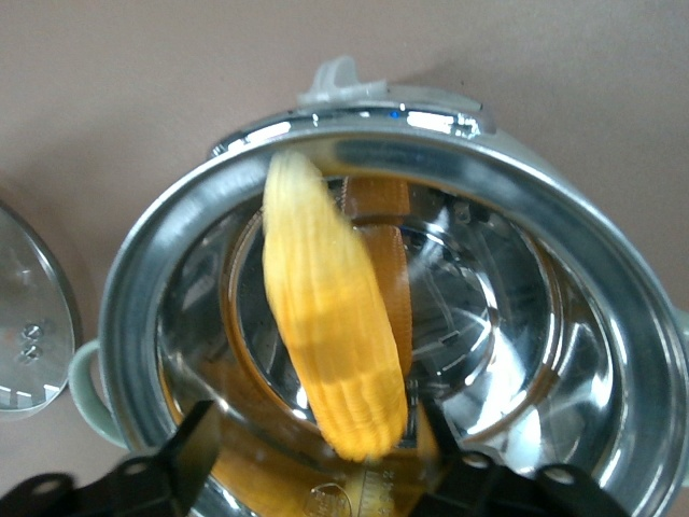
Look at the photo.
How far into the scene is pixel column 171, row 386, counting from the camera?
18.8 centimeters
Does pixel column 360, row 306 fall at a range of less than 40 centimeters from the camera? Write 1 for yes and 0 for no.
1
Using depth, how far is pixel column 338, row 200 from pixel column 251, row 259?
5.2 centimeters
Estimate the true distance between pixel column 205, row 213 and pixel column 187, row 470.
8.4 centimeters
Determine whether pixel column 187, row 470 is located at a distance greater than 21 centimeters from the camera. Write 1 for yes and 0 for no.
0
